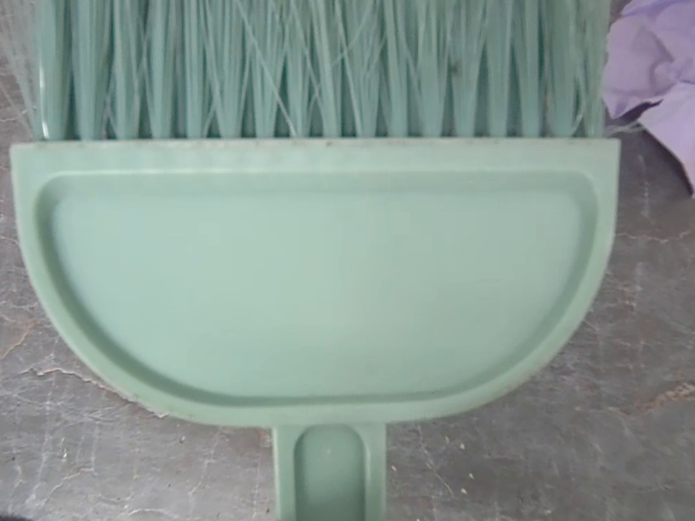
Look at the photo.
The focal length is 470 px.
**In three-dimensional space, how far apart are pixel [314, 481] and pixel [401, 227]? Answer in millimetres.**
Approximately 51mm.

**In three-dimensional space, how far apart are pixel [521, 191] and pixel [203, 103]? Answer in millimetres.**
Approximately 66mm.

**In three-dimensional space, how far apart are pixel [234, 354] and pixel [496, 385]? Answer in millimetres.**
Approximately 52mm.

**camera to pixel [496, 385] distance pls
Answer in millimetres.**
That's 93mm.

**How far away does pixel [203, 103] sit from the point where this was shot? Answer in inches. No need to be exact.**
The depth is 4in.

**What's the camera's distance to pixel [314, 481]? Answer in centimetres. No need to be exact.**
Pixel [314, 481] sits about 9cm away.

